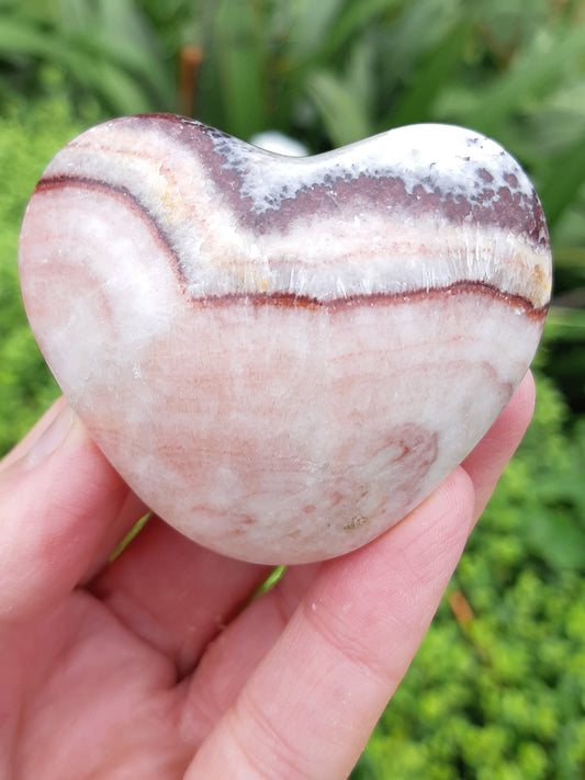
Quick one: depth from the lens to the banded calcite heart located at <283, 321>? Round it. 14 cm
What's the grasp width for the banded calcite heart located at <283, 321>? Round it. 7 cm
